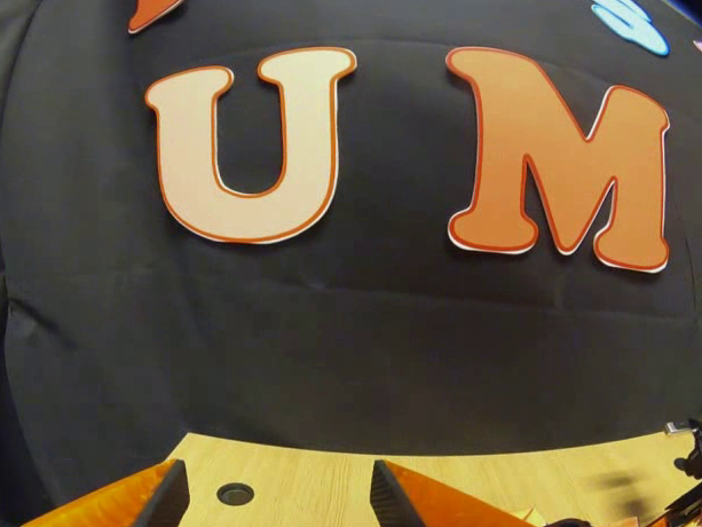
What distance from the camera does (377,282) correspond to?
46.9 cm

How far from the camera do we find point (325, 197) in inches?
18.14

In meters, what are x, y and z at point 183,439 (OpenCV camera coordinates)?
(-0.281, 0.343, 0.516)

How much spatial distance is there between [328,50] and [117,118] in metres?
0.37

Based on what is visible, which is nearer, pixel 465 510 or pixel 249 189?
pixel 465 510

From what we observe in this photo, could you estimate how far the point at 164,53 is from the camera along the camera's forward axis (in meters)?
0.46

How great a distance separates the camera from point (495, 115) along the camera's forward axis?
400mm

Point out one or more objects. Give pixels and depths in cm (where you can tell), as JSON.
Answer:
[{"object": "table", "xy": [580, 474]}, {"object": "black cloth wall", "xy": [349, 349], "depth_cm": 49.4}]

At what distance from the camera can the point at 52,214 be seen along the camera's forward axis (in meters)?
0.45

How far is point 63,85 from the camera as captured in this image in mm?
432

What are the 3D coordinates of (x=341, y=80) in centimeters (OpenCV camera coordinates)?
(0.0, -27.2, 42.6)

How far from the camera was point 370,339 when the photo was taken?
1.596 feet

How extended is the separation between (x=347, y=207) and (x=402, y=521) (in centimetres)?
40.5

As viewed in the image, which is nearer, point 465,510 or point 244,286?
point 465,510

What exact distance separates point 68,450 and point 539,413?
0.84 m

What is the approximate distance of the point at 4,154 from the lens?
1.293 ft

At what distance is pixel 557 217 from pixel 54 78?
0.84 m
